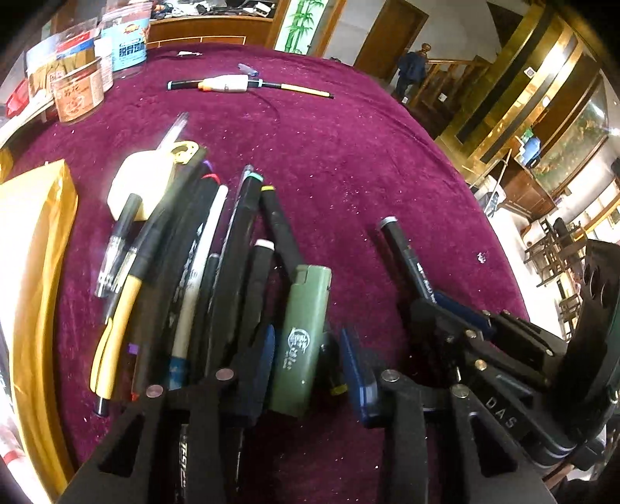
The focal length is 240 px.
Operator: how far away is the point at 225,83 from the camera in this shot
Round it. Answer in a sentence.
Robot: I'd say 24 cm.
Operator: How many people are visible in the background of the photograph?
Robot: One person is visible in the background.
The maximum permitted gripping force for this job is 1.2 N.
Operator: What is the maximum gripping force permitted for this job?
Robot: 1.2 N
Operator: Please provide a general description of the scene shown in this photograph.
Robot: A table covered with a dark purple cloth holds a cluster of pens and markers, along with various other small items. Black gripper parts are visible in the foreground. Beyond the table is an indoor area with wooden furniture and a person in dark clothing.
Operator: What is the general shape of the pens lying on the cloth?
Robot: The pens are long, thin and roughly cylindrical.
